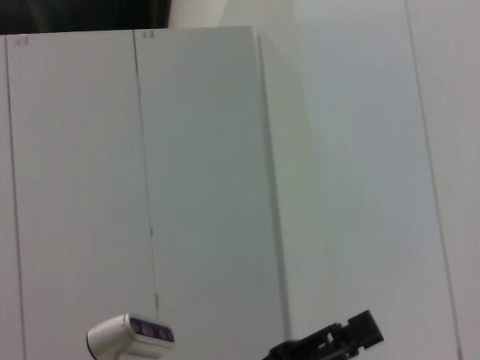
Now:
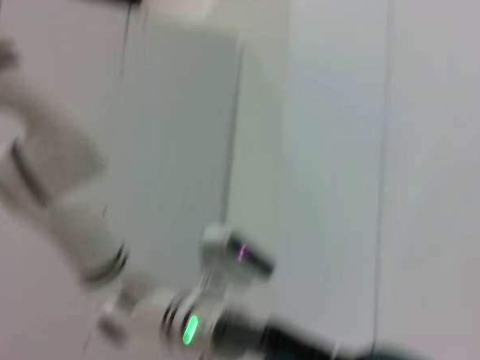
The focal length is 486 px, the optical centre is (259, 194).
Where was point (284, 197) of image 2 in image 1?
[325, 204]
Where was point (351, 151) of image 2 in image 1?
[385, 139]
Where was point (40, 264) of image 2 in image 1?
[94, 319]
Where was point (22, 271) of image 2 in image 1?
[78, 329]
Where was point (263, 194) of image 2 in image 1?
[306, 202]
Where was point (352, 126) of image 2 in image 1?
[380, 108]
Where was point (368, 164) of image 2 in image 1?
[408, 152]
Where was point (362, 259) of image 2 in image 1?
[424, 271]
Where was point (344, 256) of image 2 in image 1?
[402, 268]
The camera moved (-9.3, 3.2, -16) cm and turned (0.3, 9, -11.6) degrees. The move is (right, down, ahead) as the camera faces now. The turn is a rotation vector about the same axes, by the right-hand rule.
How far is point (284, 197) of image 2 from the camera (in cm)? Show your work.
Match in image 1: (325, 204)
Lens distortion: small
Without the rotation = (325, 204) rotated by (-0.3, -9, 11.6) degrees = (245, 212)
Parallax in x = 245 − 284 = -39 px
Pixels from centre = 245 − 259 = -14 px
Depth = (focal length × move right − pixels from centre × move ahead) / parallax = (486 × (-9.3) − (-14) × (-16)) / (-39) = (-4519.8 − 224) / (-39) = -4743.8 / (-39) = 121.6 cm
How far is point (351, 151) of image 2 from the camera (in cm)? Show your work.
Match in image 1: (385, 139)
Lens distortion: small
Without the rotation = (385, 139) rotated by (-0.3, -9, 11.6) degrees = (314, 161)
Parallax in x = 314 − 351 = -37 px
Pixels from centre = 314 − 259 = 55 px
Depth = (focal length × move right − pixels from centre × move ahead) / parallax = (486 × (-9.3) − 55 × (-16)) / (-37) = (-4519.8 − (-880)) / (-37) = -3639.8 / (-37) = 98.4 cm
